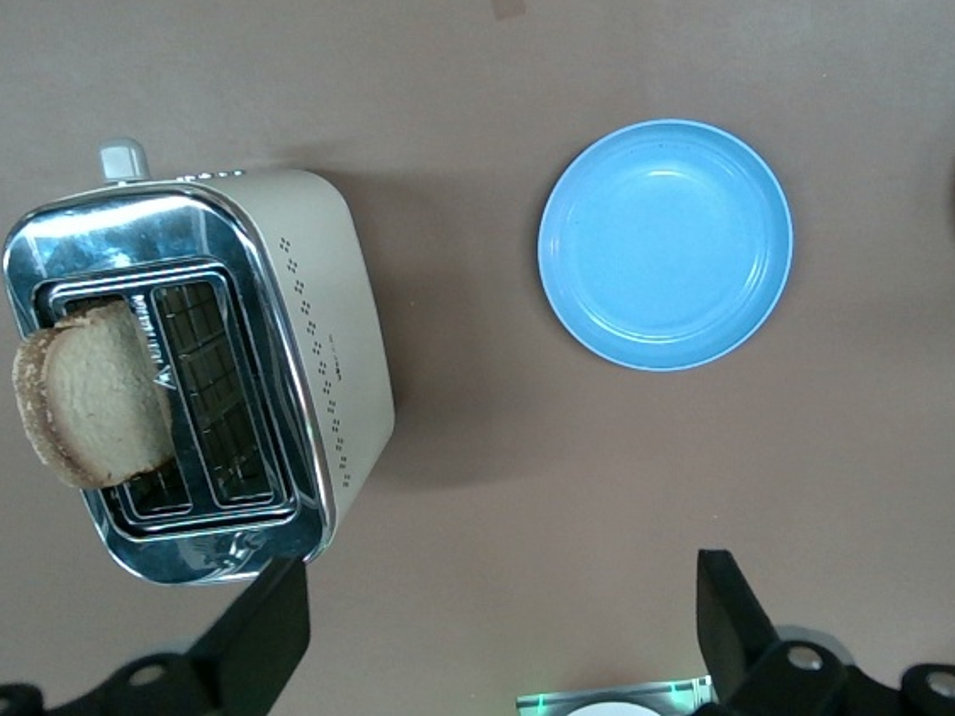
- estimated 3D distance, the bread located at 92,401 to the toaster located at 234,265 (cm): 10.9
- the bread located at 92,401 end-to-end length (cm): 9.8
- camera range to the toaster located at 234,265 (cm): 36.1
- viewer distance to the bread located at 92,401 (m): 0.360
